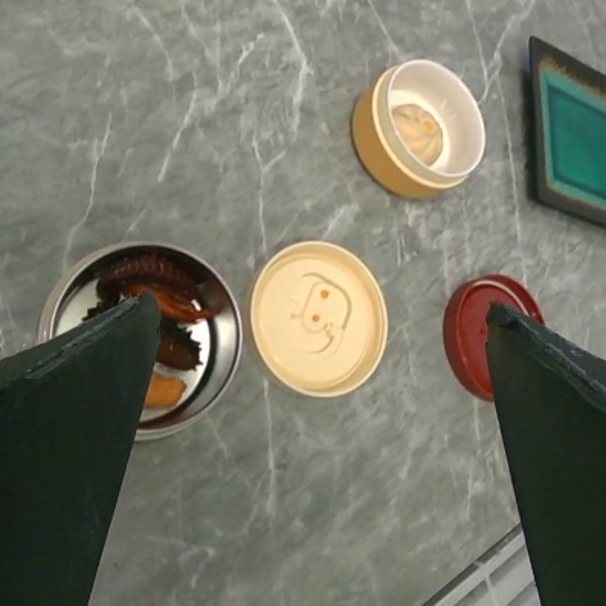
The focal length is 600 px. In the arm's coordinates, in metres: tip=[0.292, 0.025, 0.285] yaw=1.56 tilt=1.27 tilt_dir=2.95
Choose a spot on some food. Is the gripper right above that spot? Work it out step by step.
Food: pixel (165, 391)
Spot straight below the gripper: (114, 396)
Offset right in the picture: about 0.024 m
Offset up in the picture: about 0.001 m
Picture right, in the arm's axes = (cos(yaw), sin(yaw)) = (cos(1.56), sin(1.56)) = (0.011, 1.000)
Picture up, in the arm's axes = (-sin(yaw), cos(yaw)) = (-1.000, 0.011)
Move = offset right * picture right + offset up * picture up = 0.024 * (0.011, 1.000) + 0.001 * (-1.000, 0.011) = (-0.001, 0.024) m
Target = tip + move = (0.292, 0.025) + (-0.001, 0.024) = (0.291, 0.049) m
Length of the move = sqrt((-0.001)^2 + 0.024^2) = 0.024 m
Lined up (within 0.02 m)? 0.024 >= 0.02, so no
